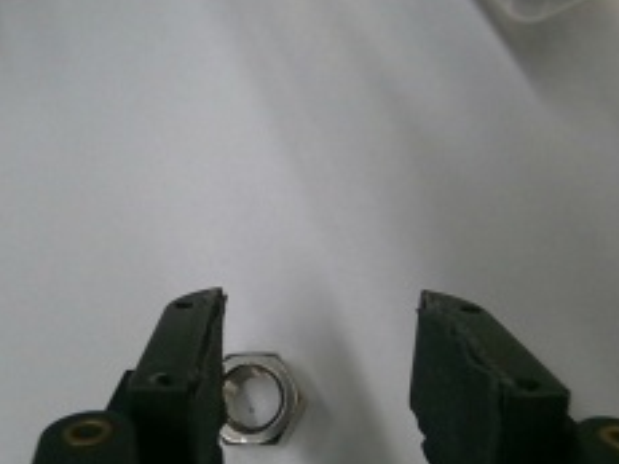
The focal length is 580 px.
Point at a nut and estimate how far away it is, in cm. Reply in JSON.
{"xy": [261, 433], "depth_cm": 13.3}
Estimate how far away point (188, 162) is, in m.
0.163
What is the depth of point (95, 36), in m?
0.181
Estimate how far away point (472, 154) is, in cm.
15.1
